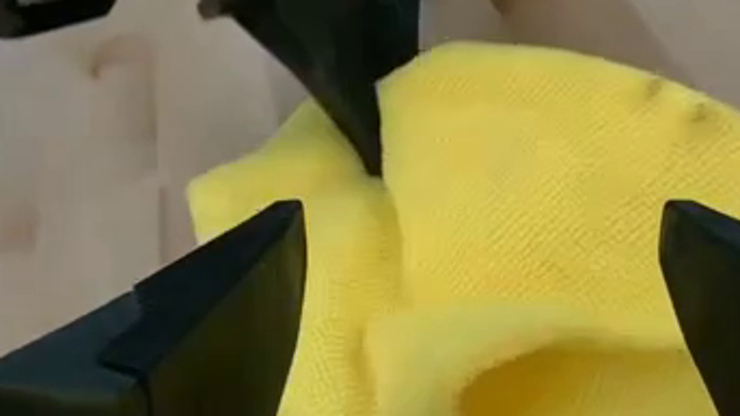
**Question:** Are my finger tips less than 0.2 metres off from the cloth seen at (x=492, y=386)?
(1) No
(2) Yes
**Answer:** 2

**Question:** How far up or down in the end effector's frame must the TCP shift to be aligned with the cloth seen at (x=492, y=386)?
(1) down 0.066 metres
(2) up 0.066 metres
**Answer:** 1

